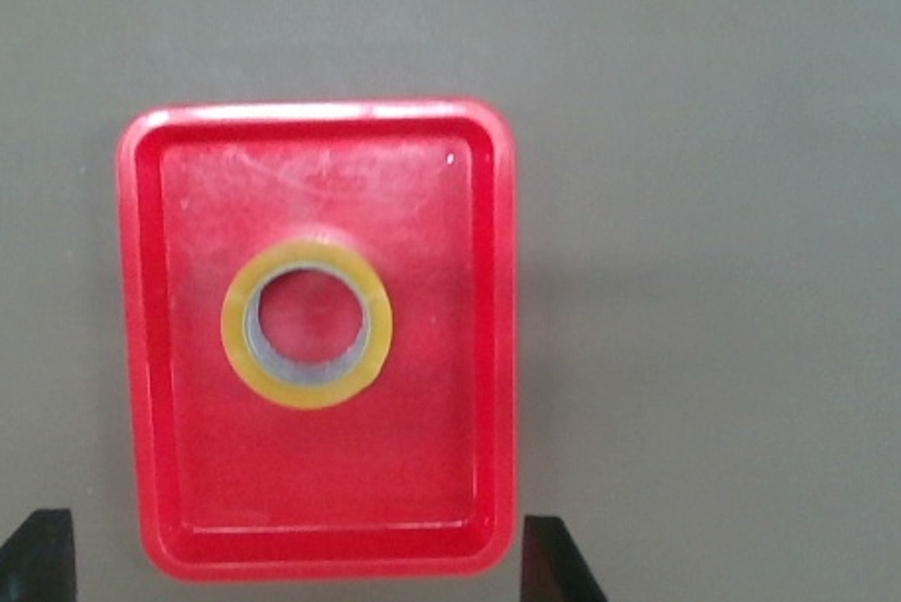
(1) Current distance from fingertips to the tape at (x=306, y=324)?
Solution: About 38.5 cm
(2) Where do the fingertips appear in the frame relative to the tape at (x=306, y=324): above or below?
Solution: Below
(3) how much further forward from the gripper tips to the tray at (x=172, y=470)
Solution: About 37.5 cm
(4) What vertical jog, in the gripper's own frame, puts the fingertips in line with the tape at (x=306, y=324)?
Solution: 3.4 cm down
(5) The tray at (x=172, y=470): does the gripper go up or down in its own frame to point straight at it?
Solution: Down
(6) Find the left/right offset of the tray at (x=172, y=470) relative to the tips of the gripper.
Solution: 11.8 cm left
